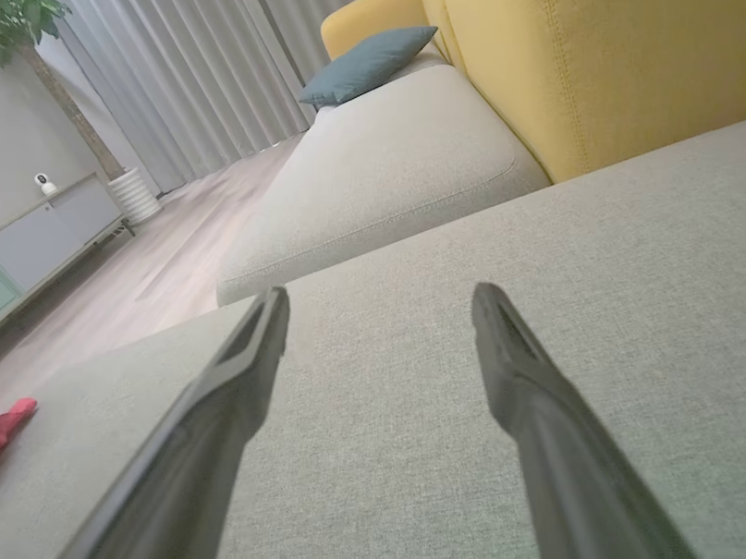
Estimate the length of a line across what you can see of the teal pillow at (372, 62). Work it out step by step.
Physical size ≈ 51.4 cm
Edge pixels: (312, 104), (424, 27)
Size in the image = √((424 − 312)² + (104 − 27)²) = 136 px
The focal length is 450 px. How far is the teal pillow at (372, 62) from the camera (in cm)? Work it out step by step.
Distance = focal length × physical size / size in the image = 450 × 51.4 / 136 = 170.1 cm
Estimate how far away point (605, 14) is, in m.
0.47
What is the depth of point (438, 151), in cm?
74.1
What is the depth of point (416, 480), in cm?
23.7
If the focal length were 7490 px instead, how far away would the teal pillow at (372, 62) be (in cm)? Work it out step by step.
Distance = focal length × physical size / size in the image = 7490 × 51.4 / 136 = 2830.8 cm
